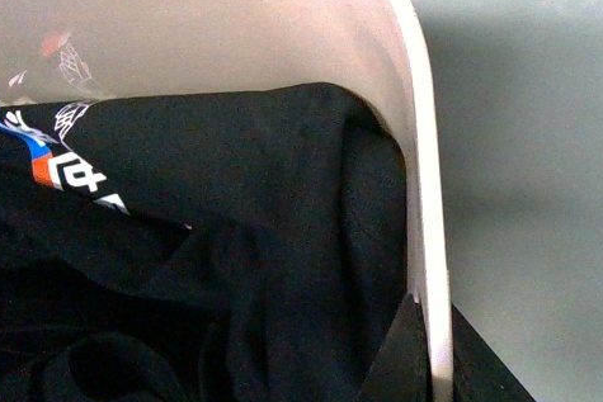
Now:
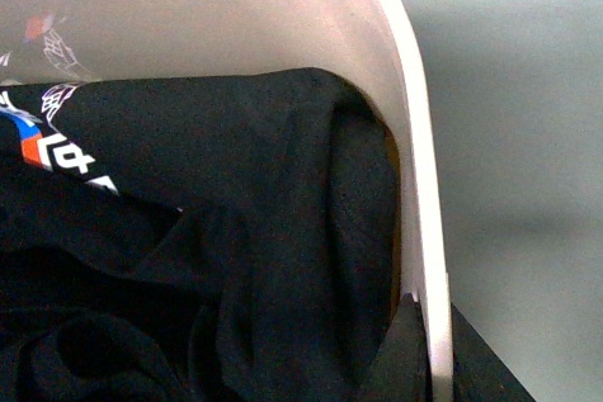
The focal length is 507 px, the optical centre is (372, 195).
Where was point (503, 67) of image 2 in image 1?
[517, 34]
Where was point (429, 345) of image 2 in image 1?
on the gripper
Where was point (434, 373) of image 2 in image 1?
on the gripper
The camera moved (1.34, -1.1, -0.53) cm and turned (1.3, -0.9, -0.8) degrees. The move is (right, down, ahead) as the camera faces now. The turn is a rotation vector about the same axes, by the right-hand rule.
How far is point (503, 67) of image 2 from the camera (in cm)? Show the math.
In image 1: (517, 34)
Lens distortion: small
Without the rotation = (517, 34) rotated by (-1.3, 0.9, 0.8) degrees = (527, 48)
Shift in x = 527 − 503 = 24 px
Pixels from centre = 527 − 372 = 155 px
Depth = (focal length × move right − pixels from centre × move ahead) / shift = (507 × 1.34 − 155 × (-0.53)) / 24 = (679.38 − (-82.15)) / 24 = 761.53 / 24 = 31.7 cm
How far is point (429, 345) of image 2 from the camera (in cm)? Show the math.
In image 1: it moves with the camera, so can't triangulate
Depth ≈ 8.1 cm
